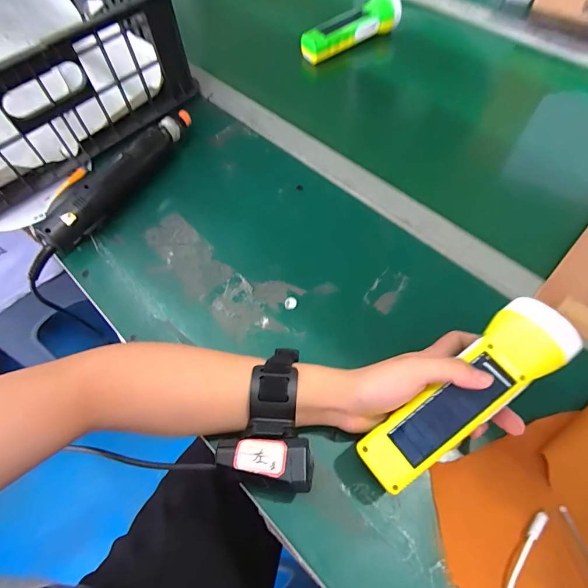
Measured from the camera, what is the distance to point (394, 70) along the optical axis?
0.929 meters

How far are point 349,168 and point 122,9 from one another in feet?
1.080

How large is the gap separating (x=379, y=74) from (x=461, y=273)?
0.781 m

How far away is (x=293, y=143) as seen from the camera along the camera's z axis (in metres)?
0.500

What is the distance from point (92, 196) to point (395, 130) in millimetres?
939

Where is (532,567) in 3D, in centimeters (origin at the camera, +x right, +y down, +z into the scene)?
(16.9, 19.4, 26.0)

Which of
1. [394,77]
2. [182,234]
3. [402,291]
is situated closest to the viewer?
[402,291]

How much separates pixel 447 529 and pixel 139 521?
1.094 feet

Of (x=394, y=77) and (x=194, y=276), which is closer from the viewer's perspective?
(x=194, y=276)

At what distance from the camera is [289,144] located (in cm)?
50.3

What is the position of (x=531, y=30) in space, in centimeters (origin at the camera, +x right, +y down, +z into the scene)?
(39.5, -44.0, 61.2)

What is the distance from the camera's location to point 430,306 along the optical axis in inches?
14.65

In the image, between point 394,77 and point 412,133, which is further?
point 412,133

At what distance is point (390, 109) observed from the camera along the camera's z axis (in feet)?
3.414

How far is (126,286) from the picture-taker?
1.305 ft

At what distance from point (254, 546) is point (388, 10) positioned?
0.807 metres

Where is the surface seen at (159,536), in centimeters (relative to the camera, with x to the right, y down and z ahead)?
(-14.6, 26.3, 39.8)

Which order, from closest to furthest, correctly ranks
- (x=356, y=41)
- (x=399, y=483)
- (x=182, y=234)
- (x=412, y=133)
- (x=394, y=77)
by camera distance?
1. (x=399, y=483)
2. (x=182, y=234)
3. (x=356, y=41)
4. (x=394, y=77)
5. (x=412, y=133)

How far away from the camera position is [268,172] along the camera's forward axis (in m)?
0.476

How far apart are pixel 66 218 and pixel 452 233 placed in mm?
424

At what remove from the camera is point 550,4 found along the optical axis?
0.583m

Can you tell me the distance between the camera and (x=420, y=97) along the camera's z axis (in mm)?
982
